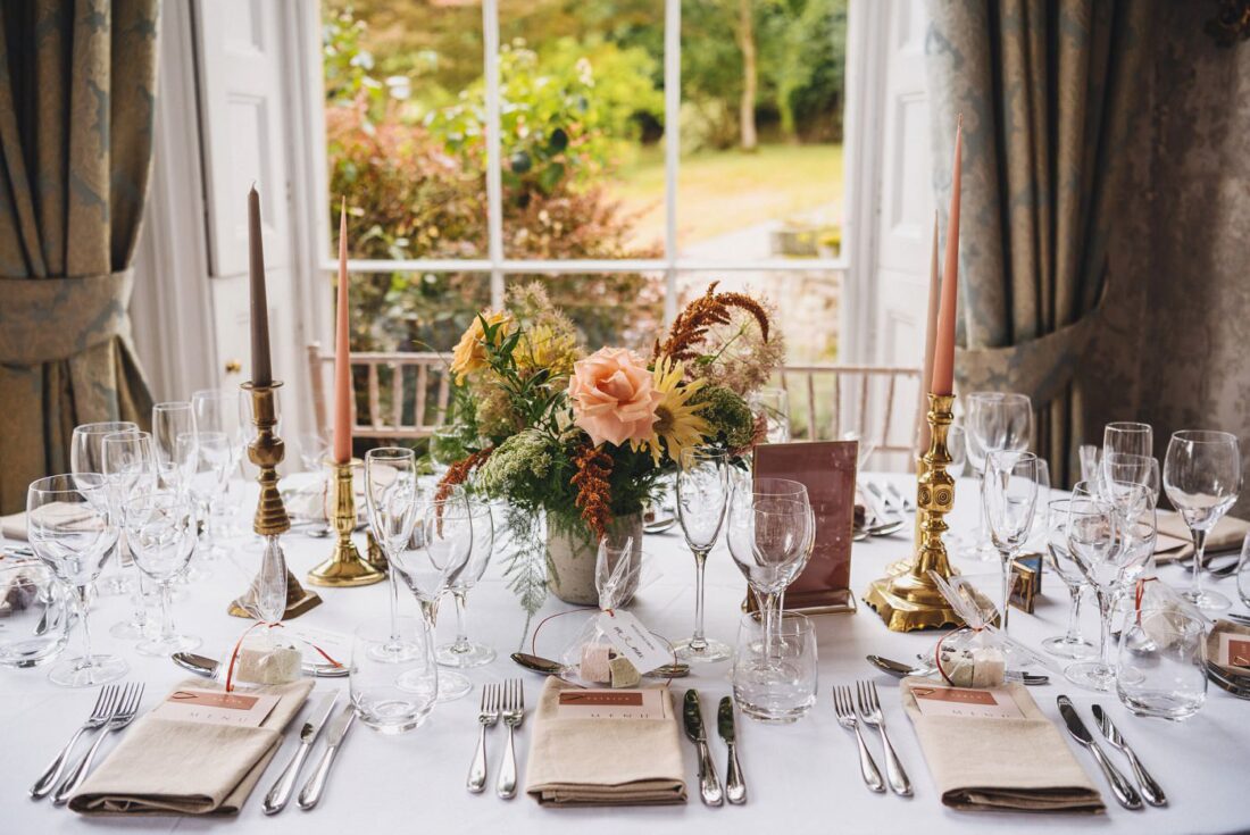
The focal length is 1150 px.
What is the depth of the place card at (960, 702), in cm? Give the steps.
Edges: (913, 700), (1017, 704)
Actual size across the view ≈ 10.9 cm
Size in pixels = sqrt((1017 - 913)^2 + (704 - 700)^2) = 104 px
Depth = focal length * actual size / size in pixels = 1150 * 10.9 / 104 = 120.5 cm
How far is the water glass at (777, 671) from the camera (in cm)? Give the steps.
Edges: (784, 614), (784, 723)
Actual size across the view ≈ 11.6 cm
Size in pixels = 723 - 614 = 109 px
Depth = focal length * actual size / size in pixels = 1150 * 11.6 / 109 = 122.4 cm
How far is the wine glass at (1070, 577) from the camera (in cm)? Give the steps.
Edges: (1062, 499), (1069, 659)
Actual size across the view ≈ 19.1 cm
Size in pixels = sqrt((1069 - 1062)^2 + (659 - 499)^2) = 160 px
Depth = focal length * actual size / size in pixels = 1150 * 19.1 / 160 = 137.3 cm
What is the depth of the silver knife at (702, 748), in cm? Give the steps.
Edges: (686, 690), (715, 807)
Actual size across the view ≈ 11.9 cm
Size in pixels = sqrt((715 - 686)^2 + (807 - 690)^2) = 121 px
Depth = focal length * actual size / size in pixels = 1150 * 11.9 / 121 = 113.1 cm
